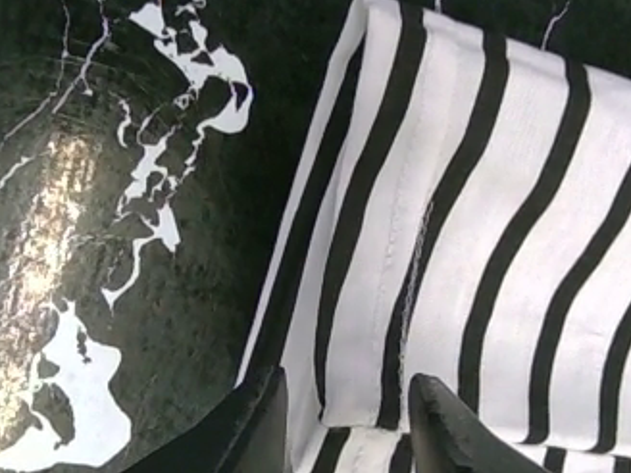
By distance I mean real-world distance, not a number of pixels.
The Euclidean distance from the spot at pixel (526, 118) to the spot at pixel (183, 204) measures 3 in.
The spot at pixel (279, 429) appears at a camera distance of 6 in.
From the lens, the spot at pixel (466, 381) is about 7 in away.
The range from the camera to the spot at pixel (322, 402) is 7 in.
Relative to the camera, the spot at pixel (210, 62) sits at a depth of 6 in.
